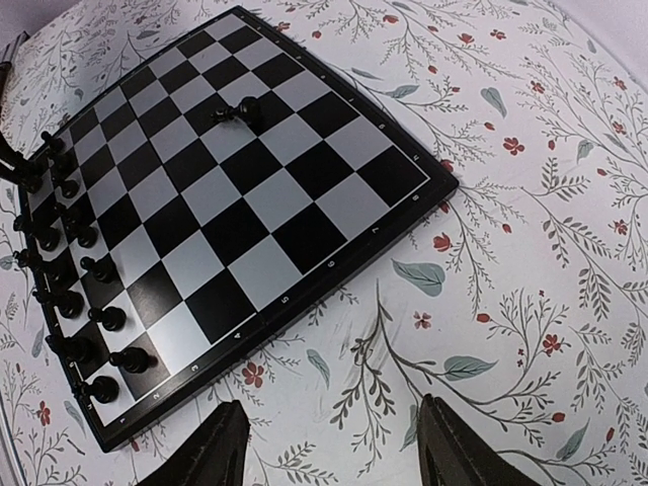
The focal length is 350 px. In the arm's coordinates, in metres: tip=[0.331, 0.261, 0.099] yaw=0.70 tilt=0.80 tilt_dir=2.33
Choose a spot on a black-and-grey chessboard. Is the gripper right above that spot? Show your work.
Black-and-grey chessboard: at (230, 223)
Where the gripper would land: (341, 392)
Gap right in the picture ~ -0.062 m
Gap up in the picture ~ 0.098 m
Picture right, in the arm's axes = (cos(yaw), sin(yaw)) = (cos(0.70), sin(0.70)) = (0.765, 0.644)
Picture up, in the arm's axes = (-sin(yaw), cos(yaw)) = (-0.644, 0.765)
Move = gap right * picture right + gap up * picture up = -0.062 * (0.765, 0.644) + 0.098 * (-0.644, 0.765) = (-0.111, 0.035) m
Target = tip + move = (0.331, 0.261) + (-0.111, 0.035) = (0.220, 0.296) m
Distance to move = sqrt((-0.111)**2 + 0.035**2) = 0.116 m
Lined up (within 0.02 m)? 0.116 >= 0.02, so no
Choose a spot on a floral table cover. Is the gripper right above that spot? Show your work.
Floral table cover: at (518, 323)
Where the gripper would land: (341, 392)
Gap right in the picture ~ 0.109 m
Gap up in the picture ~ 0.032 m
Picture right, in the arm's axes = (cos(yaw), sin(yaw)) = (cos(0.70), sin(0.70)) = (0.765, 0.644)
Picture up, in the arm's axes = (-sin(yaw), cos(yaw)) = (-0.644, 0.765)
Move = gap right * picture right + gap up * picture up = 0.109 * (0.765, 0.644) + 0.032 * (-0.644, 0.765) = (0.063, 0.095) m
Target = tip + move = (0.331, 0.261) + (0.063, 0.095) = (0.394, 0.356) m
Distance to move = sqrt(0.063**2 + 0.095**2) = 0.114 m
Lined up (within 0.02 m)? 0.114 >= 0.02, so no
